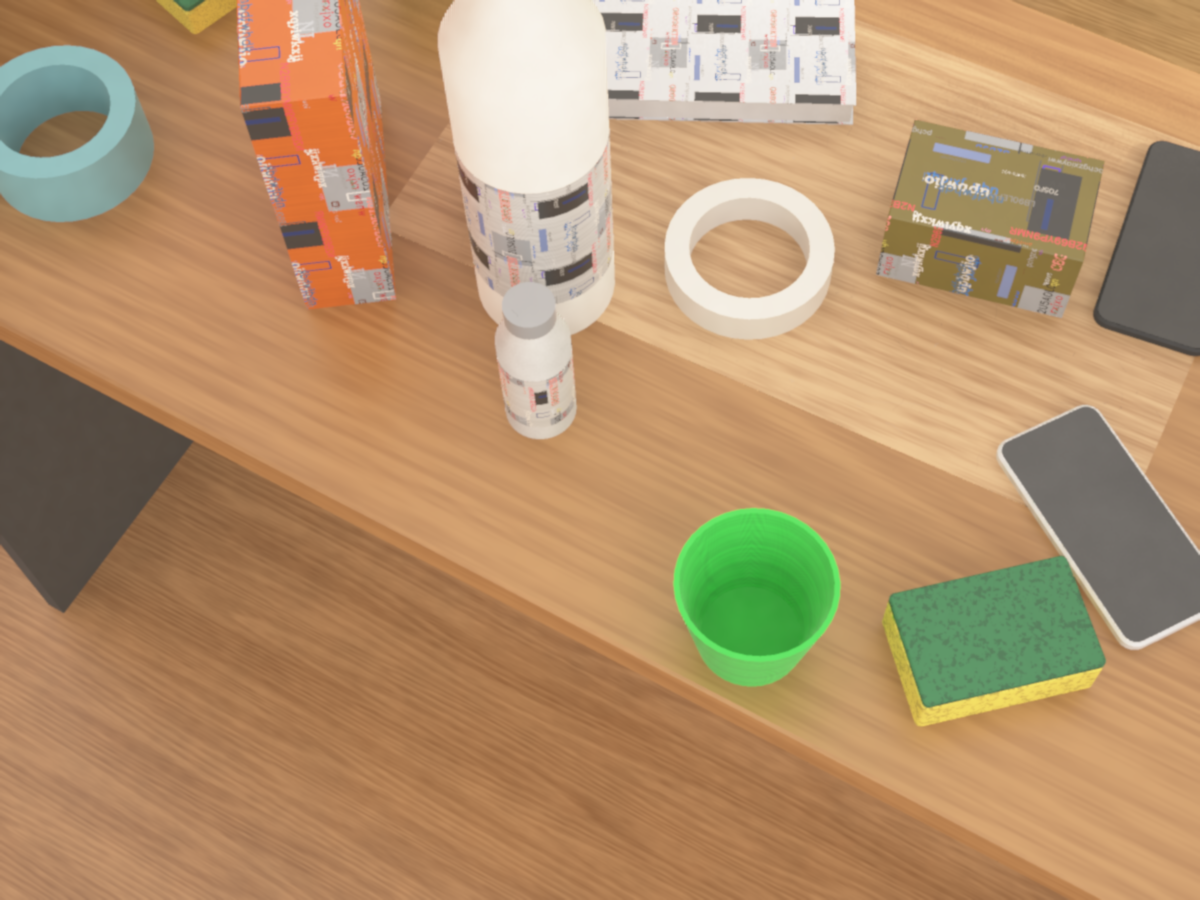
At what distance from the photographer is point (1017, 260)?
1057 mm

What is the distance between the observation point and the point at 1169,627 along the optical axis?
0.990 m

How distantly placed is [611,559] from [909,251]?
26.8 centimetres

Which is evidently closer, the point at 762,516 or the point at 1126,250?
the point at 762,516

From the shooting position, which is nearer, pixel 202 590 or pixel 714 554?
pixel 714 554

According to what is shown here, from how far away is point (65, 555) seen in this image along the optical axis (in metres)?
1.751

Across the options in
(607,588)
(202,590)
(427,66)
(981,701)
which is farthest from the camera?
(202,590)

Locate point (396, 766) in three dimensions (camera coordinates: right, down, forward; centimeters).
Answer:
(-20.0, 31.1, 171.5)

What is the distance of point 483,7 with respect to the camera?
0.871 meters

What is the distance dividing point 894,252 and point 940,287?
0.042 m

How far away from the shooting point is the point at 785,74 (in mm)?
1165

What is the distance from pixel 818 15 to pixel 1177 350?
331 mm

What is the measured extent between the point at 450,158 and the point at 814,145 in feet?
0.797

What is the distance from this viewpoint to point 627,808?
1.689 metres

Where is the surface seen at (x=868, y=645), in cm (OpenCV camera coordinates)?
(15.4, 11.2, 99.9)

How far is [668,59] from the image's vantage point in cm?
117.3

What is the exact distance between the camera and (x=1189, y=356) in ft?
3.544
